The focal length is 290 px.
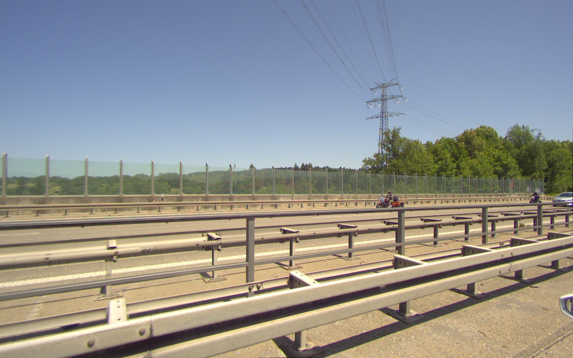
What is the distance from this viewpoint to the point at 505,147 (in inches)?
2309

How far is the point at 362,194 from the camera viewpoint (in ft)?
105

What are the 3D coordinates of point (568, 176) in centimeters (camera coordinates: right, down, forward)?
(7433, -118, 7789)

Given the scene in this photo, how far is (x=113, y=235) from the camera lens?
955 centimetres

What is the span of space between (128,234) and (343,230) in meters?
7.59

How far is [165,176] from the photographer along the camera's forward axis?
22.0 m

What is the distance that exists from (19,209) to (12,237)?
32.8 feet

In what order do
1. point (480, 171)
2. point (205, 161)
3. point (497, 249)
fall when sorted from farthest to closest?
point (480, 171) > point (205, 161) > point (497, 249)

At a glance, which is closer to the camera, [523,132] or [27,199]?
[27,199]

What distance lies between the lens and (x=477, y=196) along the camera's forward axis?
42.2 metres

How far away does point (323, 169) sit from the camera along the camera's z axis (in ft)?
98.4

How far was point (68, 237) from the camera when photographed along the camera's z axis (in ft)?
29.4

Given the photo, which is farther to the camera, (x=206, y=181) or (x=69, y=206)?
(x=206, y=181)

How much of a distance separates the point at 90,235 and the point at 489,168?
65.9m

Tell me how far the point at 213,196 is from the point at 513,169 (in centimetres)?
5732

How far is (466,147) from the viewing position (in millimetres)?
68237

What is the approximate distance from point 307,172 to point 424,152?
183 ft

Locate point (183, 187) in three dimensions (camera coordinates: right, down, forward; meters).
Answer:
(-8.10, 0.50, 22.77)

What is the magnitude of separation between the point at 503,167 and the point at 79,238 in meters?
68.5

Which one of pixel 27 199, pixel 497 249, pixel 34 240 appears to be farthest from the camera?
pixel 27 199

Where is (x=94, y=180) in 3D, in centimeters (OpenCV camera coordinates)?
(-1308, -4, 1977)

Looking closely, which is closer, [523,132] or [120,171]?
[120,171]

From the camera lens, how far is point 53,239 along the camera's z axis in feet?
28.7
